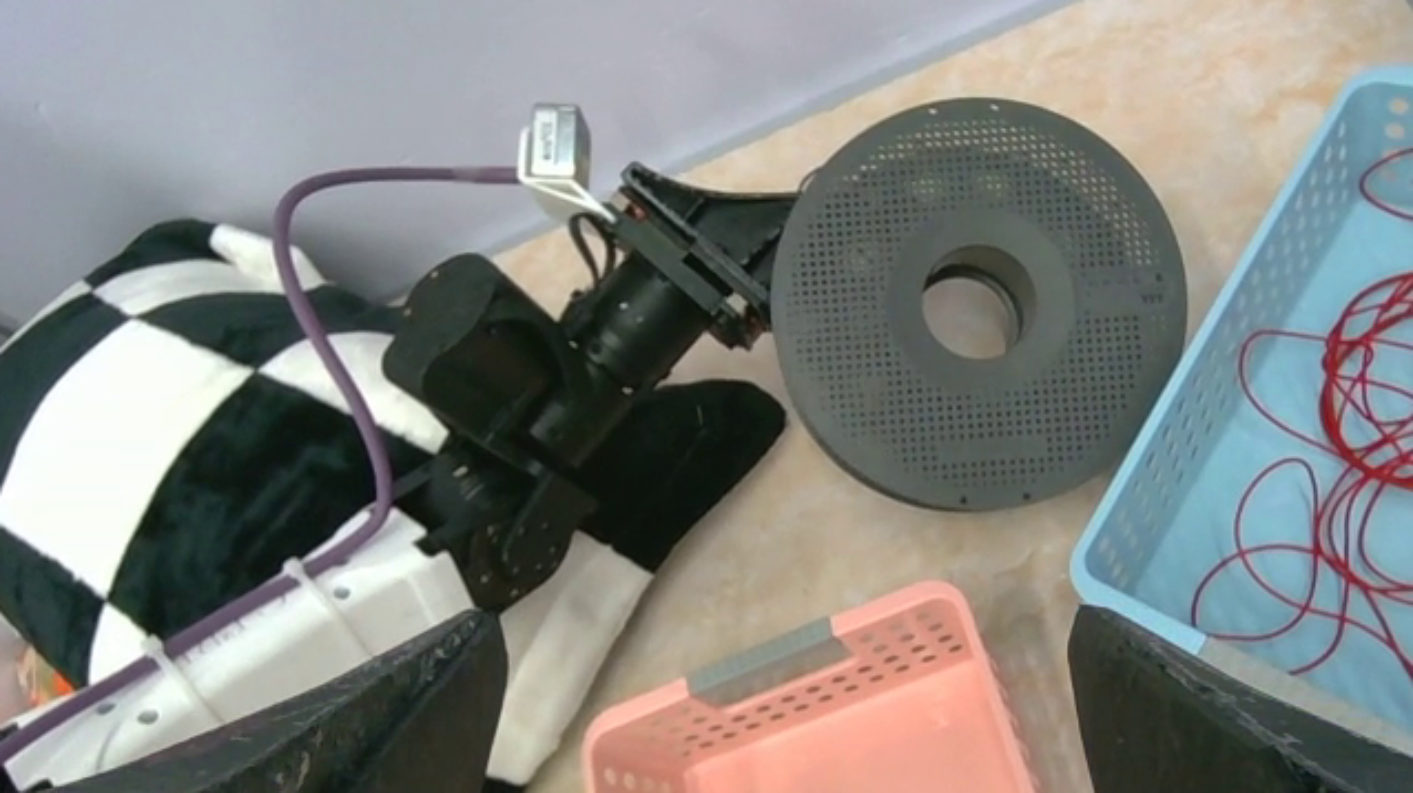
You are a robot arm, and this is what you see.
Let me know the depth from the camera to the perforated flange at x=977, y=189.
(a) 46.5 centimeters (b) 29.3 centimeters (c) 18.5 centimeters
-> a
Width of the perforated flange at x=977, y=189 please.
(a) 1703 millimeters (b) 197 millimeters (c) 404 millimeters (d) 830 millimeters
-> b
